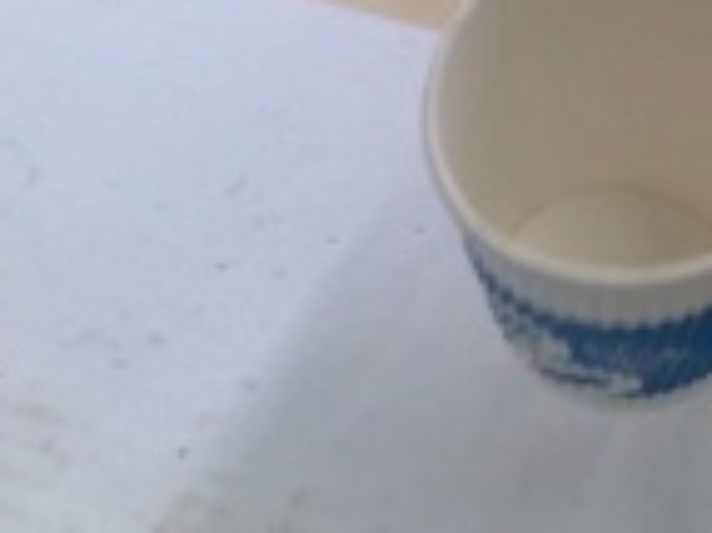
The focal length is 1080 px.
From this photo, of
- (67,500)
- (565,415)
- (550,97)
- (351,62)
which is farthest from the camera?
(351,62)

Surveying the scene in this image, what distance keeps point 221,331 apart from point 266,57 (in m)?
0.191

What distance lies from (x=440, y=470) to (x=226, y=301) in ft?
0.293

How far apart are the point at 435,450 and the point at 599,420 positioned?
53mm

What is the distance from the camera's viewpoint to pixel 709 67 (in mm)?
204

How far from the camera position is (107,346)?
31.9 centimetres

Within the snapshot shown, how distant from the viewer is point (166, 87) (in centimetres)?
45.2

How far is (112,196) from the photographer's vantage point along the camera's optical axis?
1.251 feet

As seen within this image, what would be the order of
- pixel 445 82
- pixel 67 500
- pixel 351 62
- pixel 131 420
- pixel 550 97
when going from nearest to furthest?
1. pixel 445 82
2. pixel 550 97
3. pixel 67 500
4. pixel 131 420
5. pixel 351 62

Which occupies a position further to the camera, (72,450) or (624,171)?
(72,450)

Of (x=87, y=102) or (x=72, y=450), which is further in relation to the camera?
(x=87, y=102)

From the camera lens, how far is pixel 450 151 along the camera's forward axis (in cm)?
18.7

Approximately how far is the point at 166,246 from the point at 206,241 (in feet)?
0.045

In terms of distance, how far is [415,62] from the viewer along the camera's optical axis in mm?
501

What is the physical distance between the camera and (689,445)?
12.66 inches

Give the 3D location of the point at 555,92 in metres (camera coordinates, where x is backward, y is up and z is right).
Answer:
(-0.210, 0.034, 0.038)

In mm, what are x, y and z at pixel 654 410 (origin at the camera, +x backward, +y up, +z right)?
(-331, -42, 88)

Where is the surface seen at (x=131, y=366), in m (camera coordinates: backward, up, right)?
(-0.314, -0.029, -0.065)

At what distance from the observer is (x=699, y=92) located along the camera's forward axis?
207 millimetres

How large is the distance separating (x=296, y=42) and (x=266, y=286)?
186mm

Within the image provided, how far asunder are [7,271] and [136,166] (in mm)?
76

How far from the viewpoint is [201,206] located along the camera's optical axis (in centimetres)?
38.3

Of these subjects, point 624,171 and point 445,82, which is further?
point 624,171
